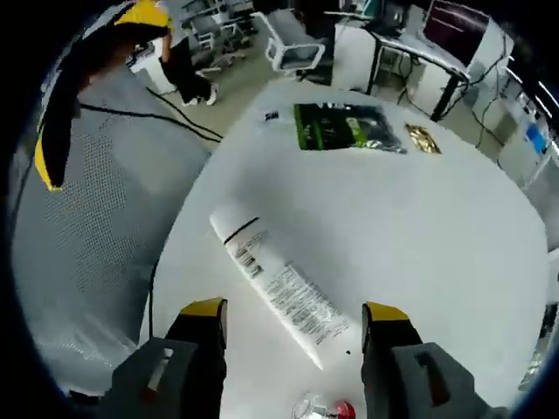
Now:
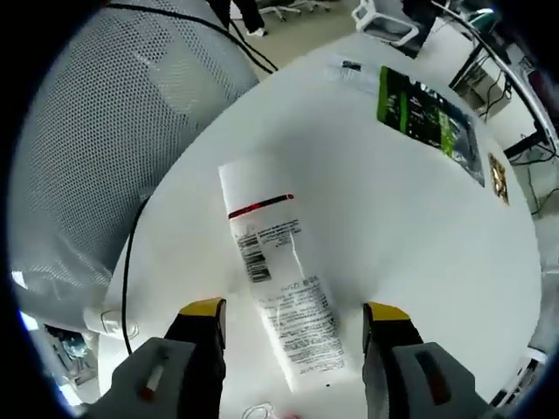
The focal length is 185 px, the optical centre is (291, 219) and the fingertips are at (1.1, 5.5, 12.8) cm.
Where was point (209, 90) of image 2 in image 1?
[178, 169]
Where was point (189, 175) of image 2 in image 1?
[187, 228]
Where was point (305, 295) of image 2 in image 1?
[290, 273]
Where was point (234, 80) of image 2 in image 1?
[194, 158]
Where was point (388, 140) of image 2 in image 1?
[312, 159]
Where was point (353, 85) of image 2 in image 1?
[277, 130]
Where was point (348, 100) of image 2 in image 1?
[276, 144]
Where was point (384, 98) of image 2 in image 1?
[301, 130]
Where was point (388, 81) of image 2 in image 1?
[301, 115]
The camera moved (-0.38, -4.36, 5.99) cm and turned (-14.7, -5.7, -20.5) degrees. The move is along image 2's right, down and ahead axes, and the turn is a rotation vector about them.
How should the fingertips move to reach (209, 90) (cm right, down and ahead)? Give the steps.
In image 1: (178, 169)
Lens distortion: too large to triangulate
Depth by eye ~ 13.6 cm
Right of the camera ~ -8.1 cm
Down from the camera ~ -12.7 cm
From the fingertips = (right, down, depth) - fingertips = (-8.1, -12.7, 13.6) - (1.1, 5.5, 12.8) = (-9.2, -18.2, 0.8) cm
Is that point where the fingertips would close? no
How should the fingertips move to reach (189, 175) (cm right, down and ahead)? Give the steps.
In image 1: (187, 228)
Lens distortion: significant, but it mostly cancels in the depth
With the camera's turn undone = (187, 228) rotated by (14.7, 5.7, 20.5) degrees = (218, 148)
Disparity in x = 218 - 189 = 29 px
Pixels from centre = 218 - 291 = -73 px
Depth = (focal length * move right - pixels from centre * move ahead) / disparity = (185 * (-0.38) - (-73) * 5.99) / 29 = (-70.3 - (-437.27)) / 29 = 366.97 / 29 = 12.7 cm
Right of the camera ~ -8.1 cm
Down from the camera ~ -3.5 cm
From the fingertips = (right, down, depth) - fingertips = (-8.1, -3.5, 12.7) - (1.1, 5.5, 12.8) = (-9.2, -9.0, -0.1) cm
Is that point where the fingertips would close? no
